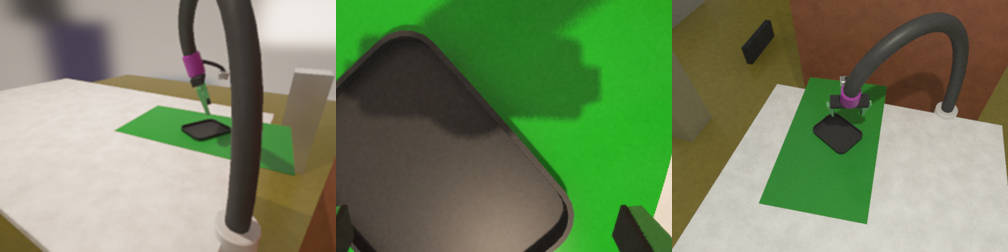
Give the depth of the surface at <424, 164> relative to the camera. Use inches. 8.6 inches
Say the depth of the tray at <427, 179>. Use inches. 8.6 inches
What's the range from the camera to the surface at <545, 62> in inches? 8.9 inches
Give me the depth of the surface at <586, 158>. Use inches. 9.0 inches
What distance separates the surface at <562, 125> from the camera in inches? 8.9 inches
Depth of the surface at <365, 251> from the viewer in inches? 8.3 inches
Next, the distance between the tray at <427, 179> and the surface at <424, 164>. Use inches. 0.4 inches
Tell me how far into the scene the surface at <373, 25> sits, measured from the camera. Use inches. 8.6 inches
